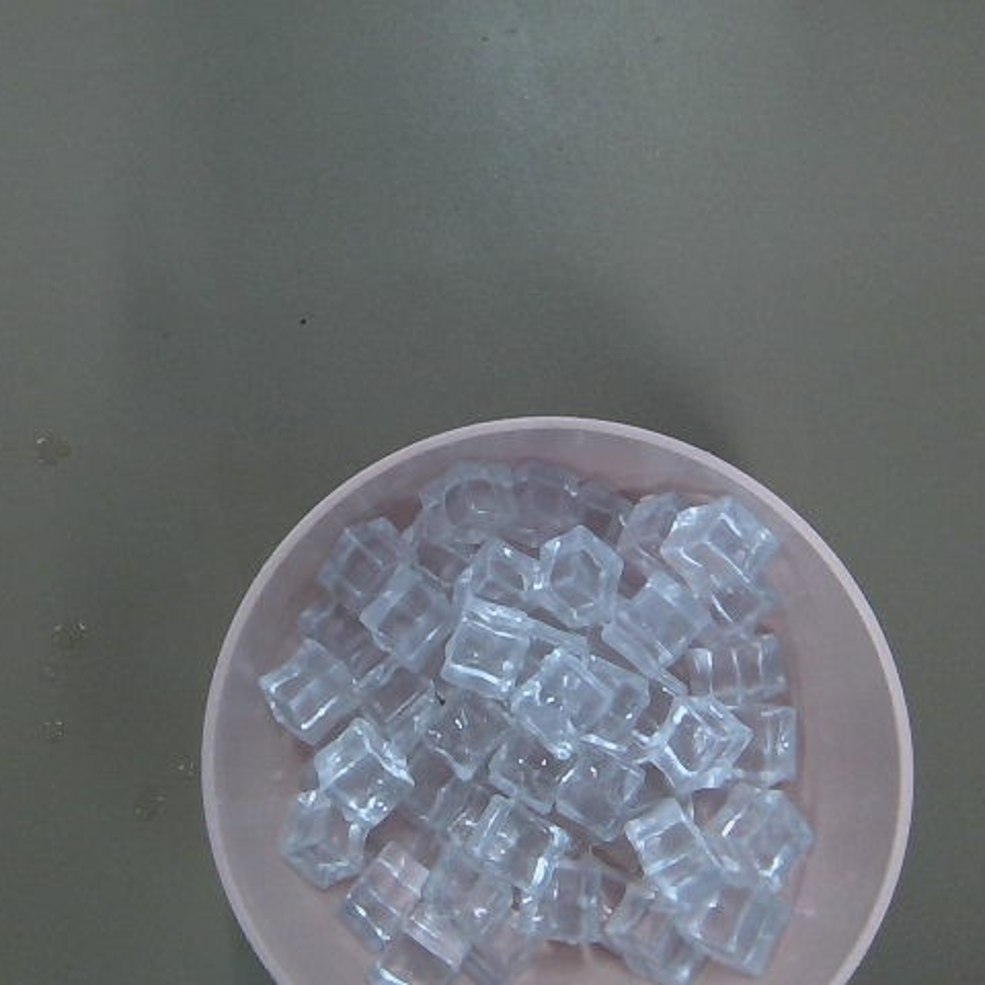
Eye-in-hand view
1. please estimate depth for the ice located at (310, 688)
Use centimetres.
roughly 30.3 centimetres
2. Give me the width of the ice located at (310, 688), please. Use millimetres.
roughly 27 millimetres
